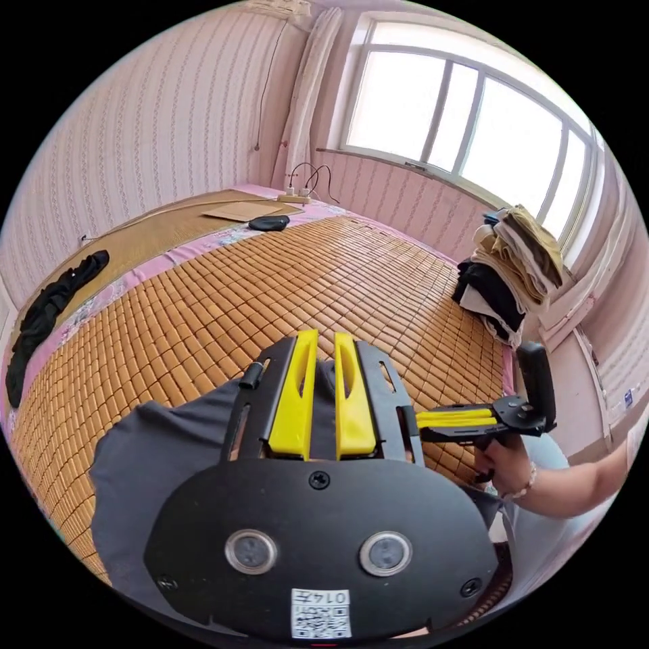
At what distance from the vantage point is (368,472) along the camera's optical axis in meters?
0.047

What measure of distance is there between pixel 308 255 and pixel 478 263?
0.534 m

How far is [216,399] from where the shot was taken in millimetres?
241

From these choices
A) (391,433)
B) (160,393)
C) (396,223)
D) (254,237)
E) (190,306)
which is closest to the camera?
(391,433)

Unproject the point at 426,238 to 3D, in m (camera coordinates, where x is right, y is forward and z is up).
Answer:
(0.801, 1.307, 0.747)

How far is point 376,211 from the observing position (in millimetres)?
1418

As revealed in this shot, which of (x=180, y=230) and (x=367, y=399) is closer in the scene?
(x=367, y=399)

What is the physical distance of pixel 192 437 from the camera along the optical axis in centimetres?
19.6

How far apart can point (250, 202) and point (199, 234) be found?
1.716 feet

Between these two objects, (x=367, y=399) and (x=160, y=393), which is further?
(x=160, y=393)

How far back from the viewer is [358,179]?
4.327 ft

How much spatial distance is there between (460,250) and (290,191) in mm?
1305

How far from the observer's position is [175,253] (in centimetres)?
48.3

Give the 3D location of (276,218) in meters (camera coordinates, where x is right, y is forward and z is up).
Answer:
(-0.225, 0.731, 0.494)

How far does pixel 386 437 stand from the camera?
0.062 metres

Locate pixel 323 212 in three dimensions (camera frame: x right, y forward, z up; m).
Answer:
(-0.022, 0.937, 0.655)

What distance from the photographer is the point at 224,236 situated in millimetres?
587

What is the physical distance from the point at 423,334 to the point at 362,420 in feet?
1.280

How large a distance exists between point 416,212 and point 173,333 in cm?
166.7

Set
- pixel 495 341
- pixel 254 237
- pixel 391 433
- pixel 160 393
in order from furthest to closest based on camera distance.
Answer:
pixel 254 237
pixel 495 341
pixel 160 393
pixel 391 433

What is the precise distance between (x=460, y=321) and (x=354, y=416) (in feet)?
1.780

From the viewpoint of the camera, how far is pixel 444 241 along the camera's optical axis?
1232 mm
